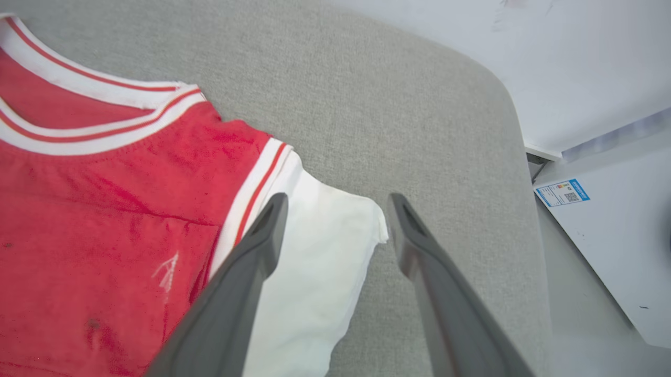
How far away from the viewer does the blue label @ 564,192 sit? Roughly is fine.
About 0.72 m.

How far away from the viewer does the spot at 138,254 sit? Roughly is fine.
About 0.13 m.

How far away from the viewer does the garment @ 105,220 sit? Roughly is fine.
About 0.13 m.

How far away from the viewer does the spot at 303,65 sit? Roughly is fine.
About 0.23 m.

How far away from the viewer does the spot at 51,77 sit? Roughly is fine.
About 0.16 m.

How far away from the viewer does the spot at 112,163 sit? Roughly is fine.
About 0.15 m.

